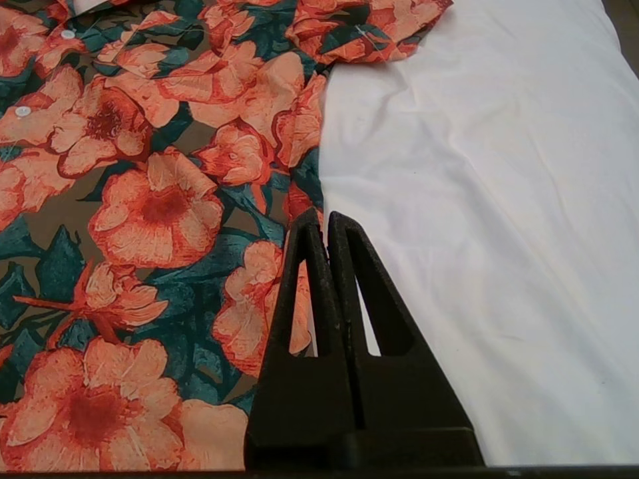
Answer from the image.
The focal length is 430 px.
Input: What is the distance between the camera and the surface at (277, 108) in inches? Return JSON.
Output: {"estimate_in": 13.8}
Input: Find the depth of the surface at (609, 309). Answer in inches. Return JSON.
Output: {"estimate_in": 10.7}
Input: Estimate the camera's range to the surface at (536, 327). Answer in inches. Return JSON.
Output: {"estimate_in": 10.4}
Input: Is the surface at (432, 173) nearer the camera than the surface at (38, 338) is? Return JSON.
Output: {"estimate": false}
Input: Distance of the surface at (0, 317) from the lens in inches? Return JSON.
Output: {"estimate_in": 10.6}
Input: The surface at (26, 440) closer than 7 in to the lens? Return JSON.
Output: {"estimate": false}
